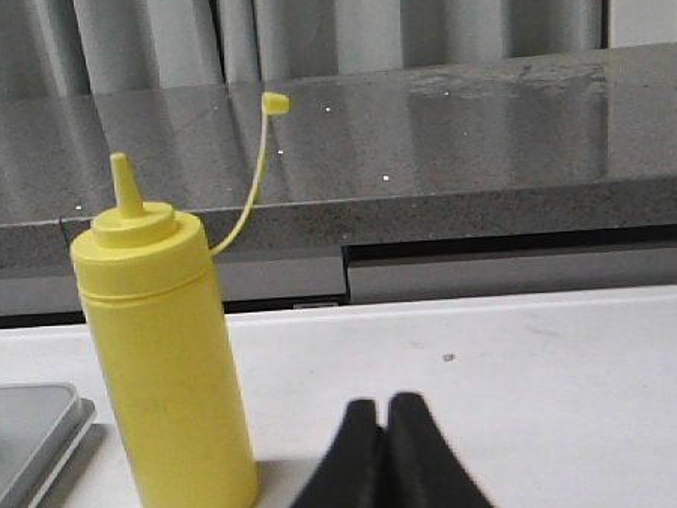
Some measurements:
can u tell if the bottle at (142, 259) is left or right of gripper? left
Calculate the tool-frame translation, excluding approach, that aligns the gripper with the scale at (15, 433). left by 8.7 inches, then down by 7.2 inches
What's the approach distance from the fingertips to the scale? 10.7 inches
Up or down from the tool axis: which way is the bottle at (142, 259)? down
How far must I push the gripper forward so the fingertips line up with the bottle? 8.1 inches
